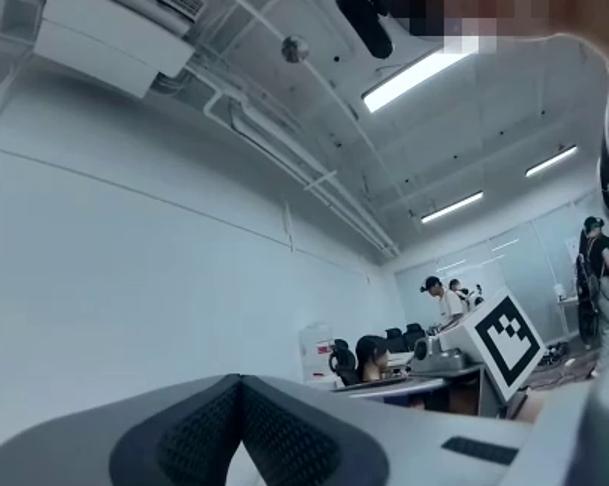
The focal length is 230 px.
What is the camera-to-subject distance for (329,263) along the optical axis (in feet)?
10.489

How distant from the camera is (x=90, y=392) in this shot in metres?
0.569

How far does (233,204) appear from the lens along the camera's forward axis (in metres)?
1.949

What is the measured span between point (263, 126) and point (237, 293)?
136.2 centimetres

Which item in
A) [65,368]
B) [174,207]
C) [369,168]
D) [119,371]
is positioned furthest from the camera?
[369,168]

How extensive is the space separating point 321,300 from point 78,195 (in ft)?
8.095

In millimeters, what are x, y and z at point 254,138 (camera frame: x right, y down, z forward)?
(-394, -899, 1836)

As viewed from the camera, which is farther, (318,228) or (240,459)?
(318,228)

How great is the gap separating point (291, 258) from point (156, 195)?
4.885 ft

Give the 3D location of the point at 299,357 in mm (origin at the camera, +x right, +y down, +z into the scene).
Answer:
(-13, 1025, 1910)

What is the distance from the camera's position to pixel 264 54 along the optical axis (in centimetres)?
196.4

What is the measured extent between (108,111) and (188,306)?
156.9cm

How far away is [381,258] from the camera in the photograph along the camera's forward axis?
5753 mm

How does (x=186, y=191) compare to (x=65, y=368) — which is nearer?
(x=65, y=368)

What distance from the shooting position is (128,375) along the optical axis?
2.449ft

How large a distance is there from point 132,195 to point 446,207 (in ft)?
16.604

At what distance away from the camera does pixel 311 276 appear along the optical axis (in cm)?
261.6

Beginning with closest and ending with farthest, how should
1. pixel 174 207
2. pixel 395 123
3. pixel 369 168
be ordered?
pixel 174 207
pixel 395 123
pixel 369 168

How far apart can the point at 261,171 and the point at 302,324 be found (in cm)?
179.0

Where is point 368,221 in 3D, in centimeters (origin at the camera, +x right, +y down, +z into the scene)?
(99.9, -34.2, 365.1)

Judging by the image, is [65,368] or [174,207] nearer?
[65,368]

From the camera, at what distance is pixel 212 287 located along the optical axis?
1408 mm

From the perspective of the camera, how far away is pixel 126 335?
821mm
